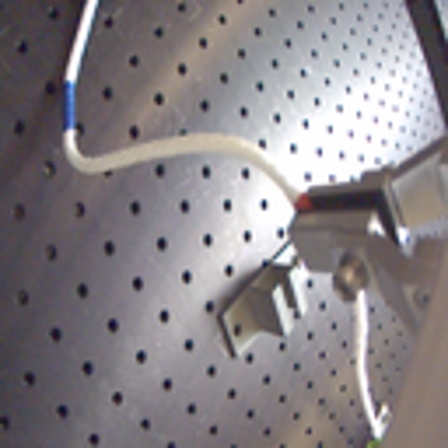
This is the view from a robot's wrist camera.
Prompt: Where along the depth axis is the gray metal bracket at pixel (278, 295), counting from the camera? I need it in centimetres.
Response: 25.1 cm

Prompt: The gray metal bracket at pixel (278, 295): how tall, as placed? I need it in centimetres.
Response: 3.0 cm

